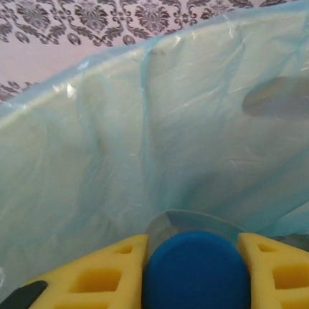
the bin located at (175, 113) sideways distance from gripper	6 mm to the left
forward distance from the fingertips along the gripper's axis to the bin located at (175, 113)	41 mm
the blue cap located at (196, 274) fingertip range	18 mm
